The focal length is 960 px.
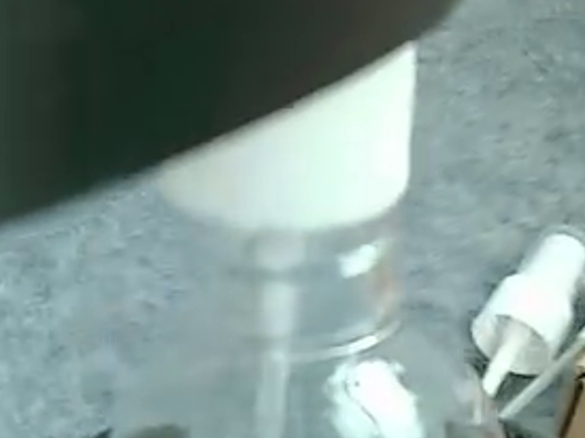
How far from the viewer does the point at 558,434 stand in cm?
24.7

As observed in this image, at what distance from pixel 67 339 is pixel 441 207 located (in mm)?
120

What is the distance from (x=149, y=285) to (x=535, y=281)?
0.114 metres

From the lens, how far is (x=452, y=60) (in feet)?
1.116

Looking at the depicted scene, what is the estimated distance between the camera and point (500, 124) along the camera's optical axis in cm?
31.9

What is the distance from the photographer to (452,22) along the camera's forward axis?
0.352 m

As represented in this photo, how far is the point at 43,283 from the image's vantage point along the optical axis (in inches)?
11.64

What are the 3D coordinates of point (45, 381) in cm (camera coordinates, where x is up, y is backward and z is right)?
(-4.6, -27.4, -6.9)

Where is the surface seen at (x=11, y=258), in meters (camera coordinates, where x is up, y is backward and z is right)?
(-0.012, -0.303, -0.086)

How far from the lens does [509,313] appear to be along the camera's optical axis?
251mm

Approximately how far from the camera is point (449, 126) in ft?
1.053

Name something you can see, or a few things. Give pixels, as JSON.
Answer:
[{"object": "clear bottle", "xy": [288, 436]}]

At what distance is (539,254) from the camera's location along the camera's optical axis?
0.909 ft

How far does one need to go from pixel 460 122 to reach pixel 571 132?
0.120ft

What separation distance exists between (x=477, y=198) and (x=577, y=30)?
0.288ft
